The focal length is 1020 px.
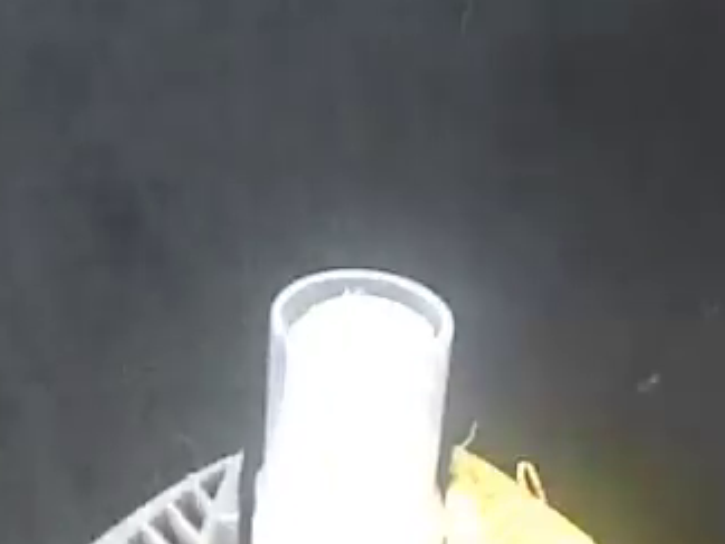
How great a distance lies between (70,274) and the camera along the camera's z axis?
215mm

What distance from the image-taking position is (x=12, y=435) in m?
0.222

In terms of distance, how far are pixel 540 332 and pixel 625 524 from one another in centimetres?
5.0

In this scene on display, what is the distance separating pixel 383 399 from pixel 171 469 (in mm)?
123

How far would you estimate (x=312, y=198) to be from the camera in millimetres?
212

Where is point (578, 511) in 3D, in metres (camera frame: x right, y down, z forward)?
(0.049, 0.054, 0.226)

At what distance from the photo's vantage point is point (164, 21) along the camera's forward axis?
0.669 ft

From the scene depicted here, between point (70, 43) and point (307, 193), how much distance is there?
0.178ft

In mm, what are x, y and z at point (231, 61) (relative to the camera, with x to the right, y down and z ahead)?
(-26, -41, 206)

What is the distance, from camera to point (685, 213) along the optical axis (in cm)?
21.3

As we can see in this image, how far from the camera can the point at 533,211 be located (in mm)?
213

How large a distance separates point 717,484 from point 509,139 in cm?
9.1

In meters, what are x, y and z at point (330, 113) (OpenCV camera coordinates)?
(-0.007, -0.032, 0.208)

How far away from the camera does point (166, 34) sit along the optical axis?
0.204 m

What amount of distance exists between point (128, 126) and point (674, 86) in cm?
11.0

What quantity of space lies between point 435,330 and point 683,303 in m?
0.119

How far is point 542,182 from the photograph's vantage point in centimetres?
21.2

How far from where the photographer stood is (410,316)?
11.3 cm
